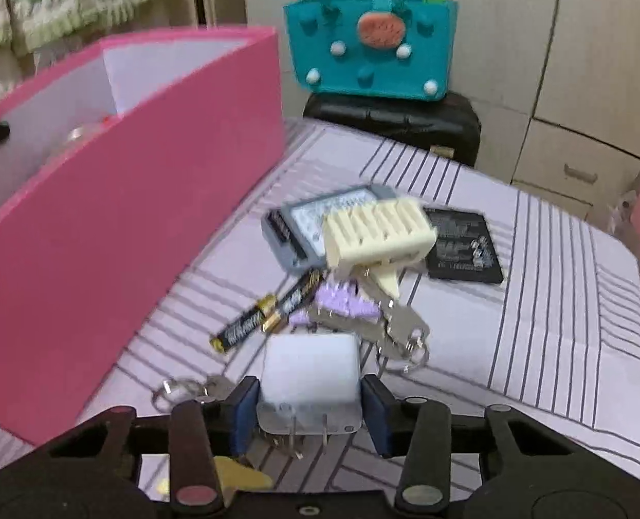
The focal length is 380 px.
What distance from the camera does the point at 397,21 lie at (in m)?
0.562

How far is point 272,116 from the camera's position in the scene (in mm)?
276

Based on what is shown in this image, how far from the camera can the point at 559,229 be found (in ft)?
0.862

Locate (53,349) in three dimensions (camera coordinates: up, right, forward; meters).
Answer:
(-0.037, -0.118, 0.136)

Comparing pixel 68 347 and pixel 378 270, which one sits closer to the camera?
pixel 68 347

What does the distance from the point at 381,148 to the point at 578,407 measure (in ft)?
0.845

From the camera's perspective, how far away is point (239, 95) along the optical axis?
0.224 metres

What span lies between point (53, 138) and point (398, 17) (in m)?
0.569

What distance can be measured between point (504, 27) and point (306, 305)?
811 millimetres

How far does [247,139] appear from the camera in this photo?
25.3 centimetres

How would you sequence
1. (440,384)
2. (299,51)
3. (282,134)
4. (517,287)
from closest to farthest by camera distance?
1. (440,384)
2. (517,287)
3. (282,134)
4. (299,51)

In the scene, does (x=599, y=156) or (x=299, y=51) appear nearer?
(x=299, y=51)

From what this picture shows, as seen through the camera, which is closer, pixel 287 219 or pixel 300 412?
pixel 300 412

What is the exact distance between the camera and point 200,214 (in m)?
0.227

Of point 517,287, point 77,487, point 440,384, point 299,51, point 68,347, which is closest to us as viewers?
point 77,487

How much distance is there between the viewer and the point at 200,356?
188 millimetres

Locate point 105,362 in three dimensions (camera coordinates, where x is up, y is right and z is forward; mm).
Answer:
(-51, -112, 172)

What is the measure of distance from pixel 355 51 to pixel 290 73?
28.6cm

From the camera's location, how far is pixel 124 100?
0.336 meters

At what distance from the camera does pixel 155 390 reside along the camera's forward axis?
0.567 ft

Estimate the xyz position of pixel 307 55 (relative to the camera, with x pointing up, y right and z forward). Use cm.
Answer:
(40.1, -2.1, 67.2)

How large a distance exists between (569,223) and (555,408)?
0.173 metres

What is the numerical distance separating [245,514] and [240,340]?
0.479ft
